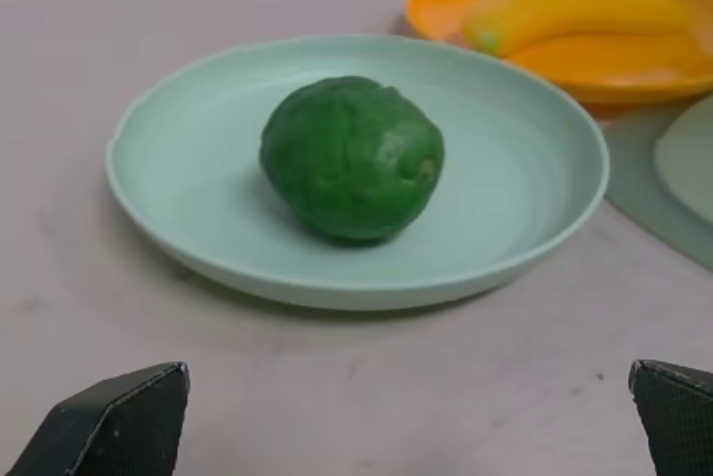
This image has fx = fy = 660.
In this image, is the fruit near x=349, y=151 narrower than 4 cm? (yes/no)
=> No
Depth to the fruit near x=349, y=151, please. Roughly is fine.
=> About 0.20 m
